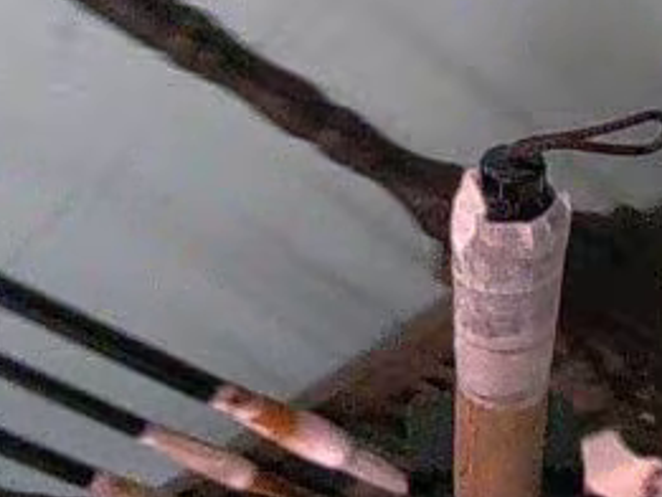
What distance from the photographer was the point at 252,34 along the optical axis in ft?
1.195

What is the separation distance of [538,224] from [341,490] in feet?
0.861

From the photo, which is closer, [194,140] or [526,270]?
[526,270]

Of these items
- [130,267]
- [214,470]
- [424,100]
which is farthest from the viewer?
[130,267]

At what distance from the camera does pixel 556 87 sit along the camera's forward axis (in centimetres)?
35.6

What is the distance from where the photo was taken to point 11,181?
466mm

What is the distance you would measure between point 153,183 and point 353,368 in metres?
0.178

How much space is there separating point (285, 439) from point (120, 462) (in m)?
0.418

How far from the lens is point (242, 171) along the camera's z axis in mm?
429

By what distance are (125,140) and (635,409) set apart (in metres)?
0.256

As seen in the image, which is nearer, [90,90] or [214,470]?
[214,470]

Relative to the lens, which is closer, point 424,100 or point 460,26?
point 460,26

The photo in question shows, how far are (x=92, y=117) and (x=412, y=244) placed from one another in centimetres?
14.6

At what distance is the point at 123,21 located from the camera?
0.208 metres

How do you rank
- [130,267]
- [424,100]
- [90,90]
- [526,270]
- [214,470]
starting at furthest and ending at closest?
[130,267], [90,90], [424,100], [214,470], [526,270]

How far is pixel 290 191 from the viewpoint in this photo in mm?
435

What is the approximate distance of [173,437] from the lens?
332 mm

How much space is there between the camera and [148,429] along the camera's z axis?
330mm

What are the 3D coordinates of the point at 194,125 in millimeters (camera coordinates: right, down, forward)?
(-55, -51, 412)

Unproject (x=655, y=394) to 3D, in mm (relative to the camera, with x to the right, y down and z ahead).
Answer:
(82, 37, 253)

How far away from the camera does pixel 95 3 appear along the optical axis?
205 mm

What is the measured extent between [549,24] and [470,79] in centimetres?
4.0

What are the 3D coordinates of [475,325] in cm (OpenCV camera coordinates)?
(1.9, 1.0, 13.4)
